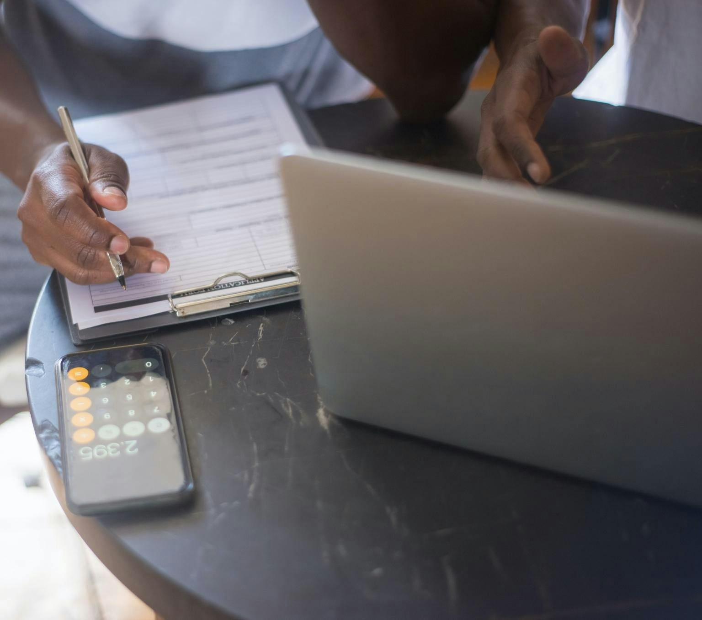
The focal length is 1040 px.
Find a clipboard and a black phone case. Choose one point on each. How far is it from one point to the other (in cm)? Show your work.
Clipboard: at (220, 290), depth ~ 81.7 cm
Black phone case: at (138, 501), depth ~ 66.0 cm
Gap across the image ~ 14.0 cm
Depth gap = 81.7 - 66.0 = 15.7 cm
Total distance = sqrt(gap across the image**2 + depth gap**2) = sqrt(14.0**2 + 15.7**2) = 21.0 cm
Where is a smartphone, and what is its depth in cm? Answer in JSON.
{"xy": [120, 430], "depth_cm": 70.0}
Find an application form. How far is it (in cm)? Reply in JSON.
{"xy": [194, 196], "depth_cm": 93.5}
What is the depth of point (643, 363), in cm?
59.3
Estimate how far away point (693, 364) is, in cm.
58.3
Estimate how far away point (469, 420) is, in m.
0.668
